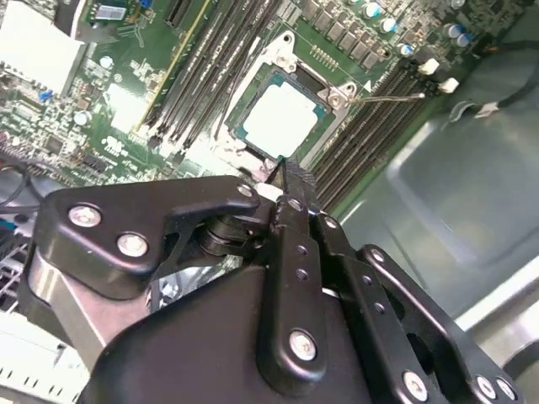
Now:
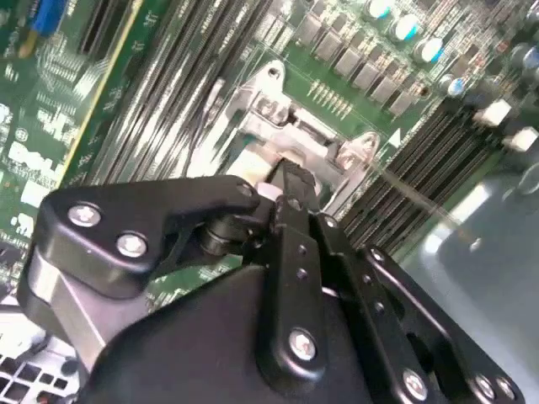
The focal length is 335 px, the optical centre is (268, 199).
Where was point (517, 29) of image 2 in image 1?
[446, 12]
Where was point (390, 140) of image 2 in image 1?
[365, 87]
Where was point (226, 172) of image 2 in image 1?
[254, 106]
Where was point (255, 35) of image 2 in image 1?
[277, 13]
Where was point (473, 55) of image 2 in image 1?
[418, 28]
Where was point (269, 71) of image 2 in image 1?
[285, 37]
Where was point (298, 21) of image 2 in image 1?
[305, 4]
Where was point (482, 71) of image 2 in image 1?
[425, 40]
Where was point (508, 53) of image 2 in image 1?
[441, 28]
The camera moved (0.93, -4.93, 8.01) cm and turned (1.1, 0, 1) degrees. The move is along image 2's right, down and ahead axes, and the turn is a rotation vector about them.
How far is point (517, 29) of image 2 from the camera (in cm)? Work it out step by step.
Match in image 1: (446, 12)
Lens distortion: small
Corrected for the turn = (446, 12) rotated by (-1.1, 0, -1) degrees = (441, 17)
Parallax in x = 441 − 517 = -76 px
Pixels from centre = 441 − 268 = 173 px
Depth = (focal length × move right − pixels from centre × move ahead) / parallax = (335 × 0.93 − 173 × 8.01) / (-76) = (311.55 − 1385.73) / (-76) = -1074.18 / (-76) = 14.1 cm
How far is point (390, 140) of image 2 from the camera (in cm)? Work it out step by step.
Match in image 1: (365, 87)
Lens distortion: small
Corrected for the turn = (365, 87) rotated by (-1.1, 0, -1) degrees = (362, 92)
Parallax in y = 92 − 140 = -48 px
Pixels from centre = 92 − 199 = -107 px
Depth = (focal length × move down − pixels from centre × move ahead) / parallax = (335 × (-4.93) − (-107) × 8.01) / (-48) = (-1651.55 − (-857.07)) / (-48) = -794.48 / (-48) = 16.6 cm
